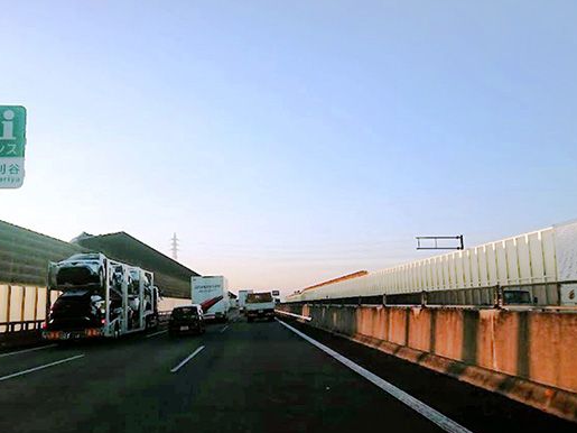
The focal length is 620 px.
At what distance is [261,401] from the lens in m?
9.62

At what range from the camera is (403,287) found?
131 ft

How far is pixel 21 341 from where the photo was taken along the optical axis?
27.9 metres

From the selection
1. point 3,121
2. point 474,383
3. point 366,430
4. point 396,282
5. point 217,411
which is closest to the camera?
point 366,430

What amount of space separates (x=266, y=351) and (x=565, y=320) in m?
12.9

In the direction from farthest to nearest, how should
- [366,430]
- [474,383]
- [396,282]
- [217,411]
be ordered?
[396,282] → [474,383] → [217,411] → [366,430]

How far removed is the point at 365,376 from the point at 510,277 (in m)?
14.3

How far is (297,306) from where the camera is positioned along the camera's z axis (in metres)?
59.0

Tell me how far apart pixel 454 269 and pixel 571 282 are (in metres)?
23.4

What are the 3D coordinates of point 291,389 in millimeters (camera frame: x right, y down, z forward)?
(66, 2999, 10780)

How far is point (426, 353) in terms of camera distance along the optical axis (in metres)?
13.8

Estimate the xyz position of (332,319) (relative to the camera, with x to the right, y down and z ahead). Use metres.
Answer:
(2.24, 5.21, 31.51)

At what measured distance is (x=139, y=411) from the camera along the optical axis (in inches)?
349

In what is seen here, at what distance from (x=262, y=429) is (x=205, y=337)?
75.9 feet

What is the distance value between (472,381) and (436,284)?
23.2 meters

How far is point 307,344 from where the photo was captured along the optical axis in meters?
22.0

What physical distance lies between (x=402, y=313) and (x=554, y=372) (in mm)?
9007

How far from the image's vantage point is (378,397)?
31.3 ft

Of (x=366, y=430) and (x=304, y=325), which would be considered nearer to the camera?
(x=366, y=430)

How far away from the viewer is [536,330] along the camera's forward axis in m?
8.52

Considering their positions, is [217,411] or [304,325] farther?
[304,325]

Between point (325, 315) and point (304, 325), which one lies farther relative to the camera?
point (304, 325)

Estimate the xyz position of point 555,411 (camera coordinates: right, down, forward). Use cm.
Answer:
(327, 238, 751)
